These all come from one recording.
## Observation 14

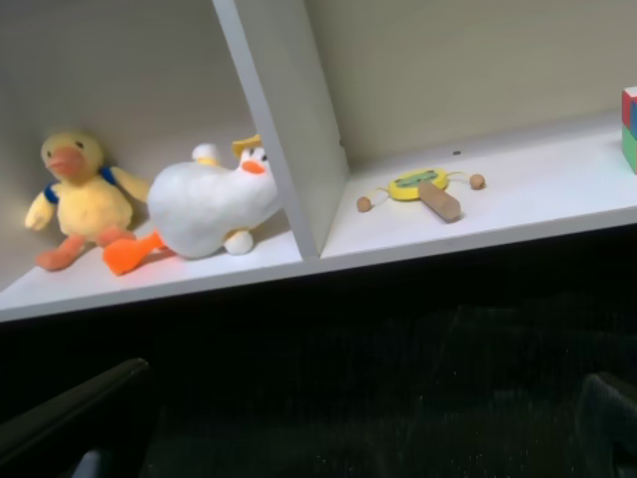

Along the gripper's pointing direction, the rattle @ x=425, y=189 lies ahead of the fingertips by 26.6 cm.
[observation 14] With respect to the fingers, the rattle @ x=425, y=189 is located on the right.
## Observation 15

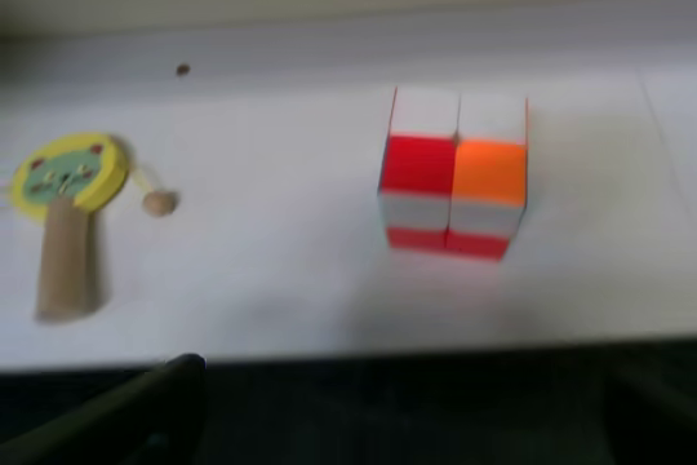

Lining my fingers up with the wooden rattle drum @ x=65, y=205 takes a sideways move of 17.1 cm left.
